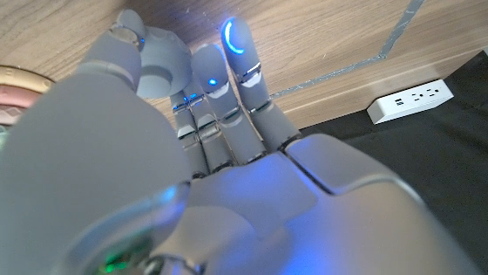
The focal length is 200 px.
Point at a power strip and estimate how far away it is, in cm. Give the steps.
Pixel: (422, 97)
Opposite edges: (406, 90), (413, 112)
Size in the image = sqrt((413 - 406)^2 + (112 - 90)^2) = 23 px
Actual size ≈ 5.2 cm
Depth = focal length * actual size / size in the image = 200 * 5.2 / 23 = 45.2 cm
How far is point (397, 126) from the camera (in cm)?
50.7
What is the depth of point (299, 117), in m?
0.493
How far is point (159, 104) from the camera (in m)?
0.314
